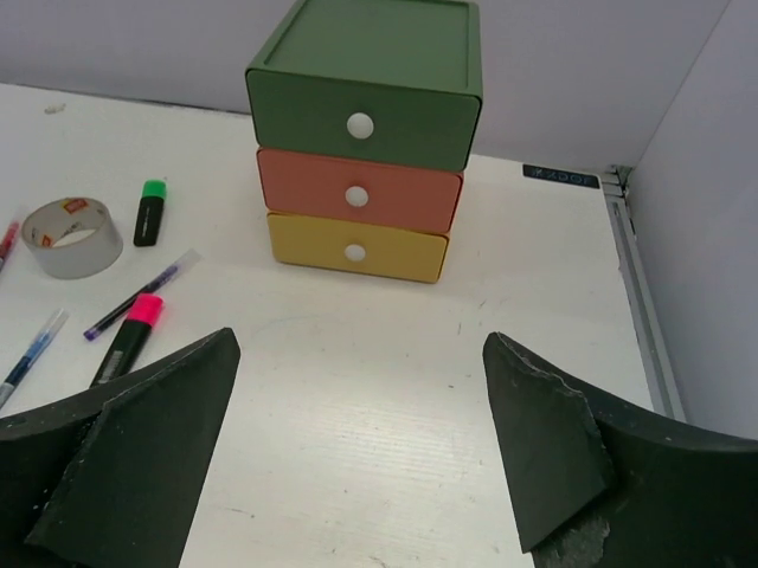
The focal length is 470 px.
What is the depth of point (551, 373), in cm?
10.5
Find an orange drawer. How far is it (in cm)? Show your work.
Position in the image: (303, 184)
Opposite edges: (261, 178), (456, 204)
Size in pixels = √((456 - 261)² + (204 - 178)²) = 197 px
True size ≈ 18.5 cm
Distance = focal length · true size / size in pixels = 470 · 18.5 / 197 = 44.1 cm
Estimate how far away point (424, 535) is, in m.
0.353
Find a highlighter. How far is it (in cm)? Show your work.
Position in the image: (130, 340)
Opposite edges: (115, 336), (140, 350)
Size in pixels = √((140 - 115)² + (350 - 336)²) = 29 px
True size ≈ 2.7 cm
Distance = focal length · true size / size in pixels = 470 · 2.7 / 29 = 43.8 cm
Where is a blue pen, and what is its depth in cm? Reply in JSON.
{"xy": [49, 331], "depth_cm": 44.7}
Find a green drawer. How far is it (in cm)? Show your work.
Position in the image: (364, 79)
Opposite edges: (251, 63), (482, 89)
Size in pixels = √((482 - 251)² + (89 - 63)²) = 232 px
True size ≈ 18.1 cm
Distance = focal length · true size / size in pixels = 470 · 18.1 / 232 = 36.7 cm
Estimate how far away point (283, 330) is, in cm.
46.6
